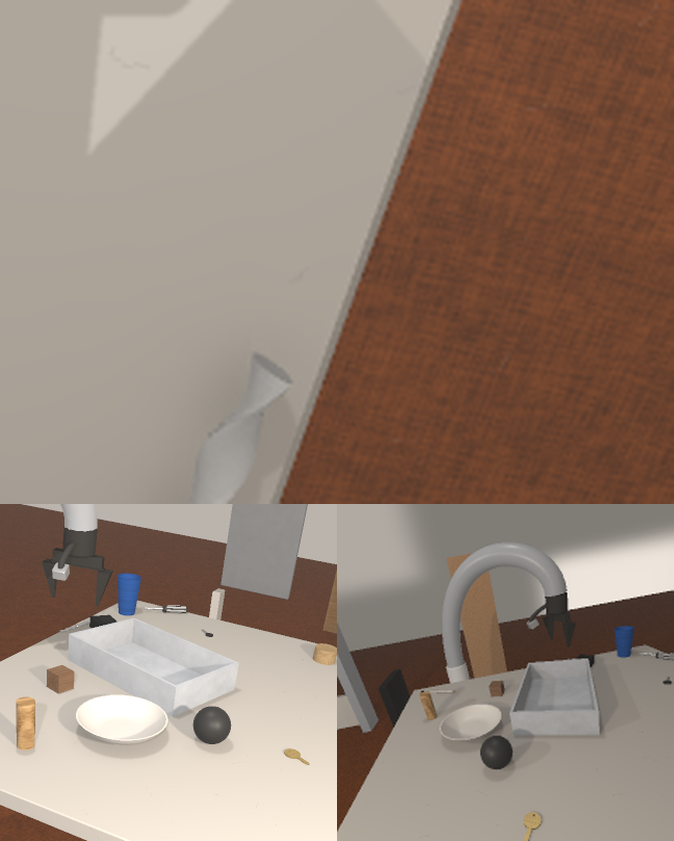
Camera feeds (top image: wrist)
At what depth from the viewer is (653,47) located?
33.48 inches

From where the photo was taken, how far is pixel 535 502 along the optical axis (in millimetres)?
977

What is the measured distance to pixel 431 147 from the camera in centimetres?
84.7

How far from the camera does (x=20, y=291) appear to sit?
0.586ft
